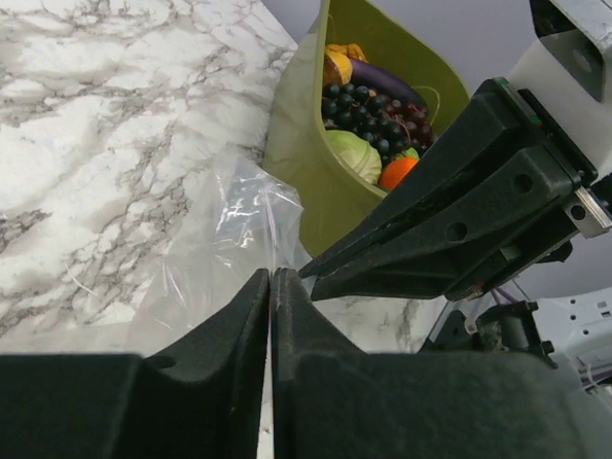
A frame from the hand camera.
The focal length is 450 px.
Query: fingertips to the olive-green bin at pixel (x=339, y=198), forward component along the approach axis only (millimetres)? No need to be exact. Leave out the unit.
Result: 215
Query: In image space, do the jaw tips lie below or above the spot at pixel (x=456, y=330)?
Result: above
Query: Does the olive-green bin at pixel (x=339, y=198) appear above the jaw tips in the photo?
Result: yes
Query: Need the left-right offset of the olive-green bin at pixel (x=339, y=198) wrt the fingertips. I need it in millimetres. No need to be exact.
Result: right 54
